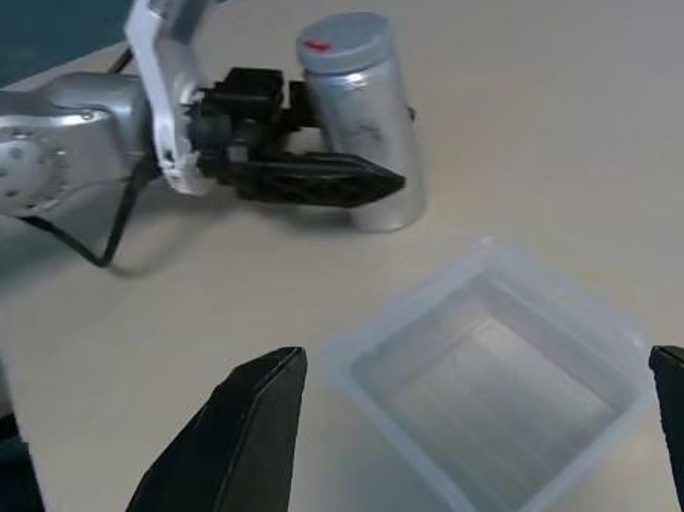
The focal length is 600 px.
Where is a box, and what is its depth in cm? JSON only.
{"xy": [487, 411], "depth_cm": 28.4}
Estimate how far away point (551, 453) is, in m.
0.263
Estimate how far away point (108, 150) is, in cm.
32.2
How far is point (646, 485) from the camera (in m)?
0.249
